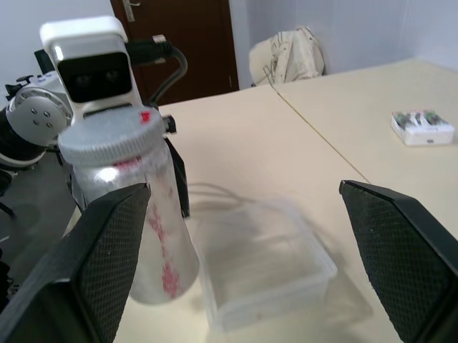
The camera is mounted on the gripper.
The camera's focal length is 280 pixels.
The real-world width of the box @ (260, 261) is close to 12 cm.
